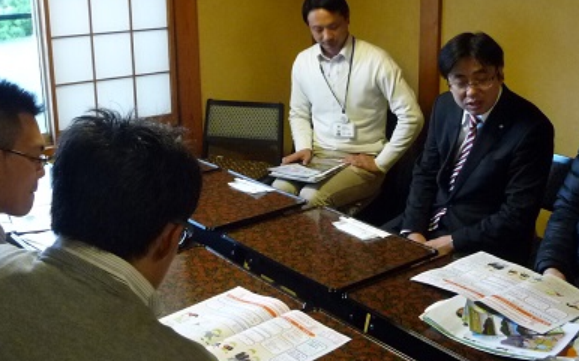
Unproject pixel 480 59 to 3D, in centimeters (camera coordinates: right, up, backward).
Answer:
(62, 39, -231)

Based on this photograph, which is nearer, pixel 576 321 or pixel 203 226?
pixel 576 321

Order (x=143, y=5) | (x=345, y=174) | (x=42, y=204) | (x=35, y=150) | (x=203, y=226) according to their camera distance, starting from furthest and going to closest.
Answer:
(x=143, y=5), (x=345, y=174), (x=42, y=204), (x=203, y=226), (x=35, y=150)

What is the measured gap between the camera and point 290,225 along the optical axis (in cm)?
222

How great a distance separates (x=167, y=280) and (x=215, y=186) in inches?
31.6

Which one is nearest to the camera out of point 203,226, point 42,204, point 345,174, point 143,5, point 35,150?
point 35,150

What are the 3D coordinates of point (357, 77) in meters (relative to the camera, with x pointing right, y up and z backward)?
(0.32, 0.49, -3.38)

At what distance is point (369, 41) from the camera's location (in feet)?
13.9

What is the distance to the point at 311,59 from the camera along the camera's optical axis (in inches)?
139

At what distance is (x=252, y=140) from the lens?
3.76m

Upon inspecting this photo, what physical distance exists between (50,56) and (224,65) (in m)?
1.06

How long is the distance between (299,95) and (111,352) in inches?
112

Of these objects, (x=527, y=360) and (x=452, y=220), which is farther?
(x=452, y=220)

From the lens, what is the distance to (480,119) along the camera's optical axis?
2.44m

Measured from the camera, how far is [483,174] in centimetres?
244

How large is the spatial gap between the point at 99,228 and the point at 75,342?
157 millimetres

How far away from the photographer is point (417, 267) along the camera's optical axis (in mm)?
1920

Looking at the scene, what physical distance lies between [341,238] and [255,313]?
1.76 feet

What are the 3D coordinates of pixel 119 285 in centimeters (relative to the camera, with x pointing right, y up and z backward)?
(-23, -14, -96)

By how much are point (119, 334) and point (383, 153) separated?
2.52 m

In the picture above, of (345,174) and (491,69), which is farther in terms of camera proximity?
(345,174)

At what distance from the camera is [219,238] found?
7.05 ft

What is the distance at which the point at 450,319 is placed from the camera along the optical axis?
161 cm
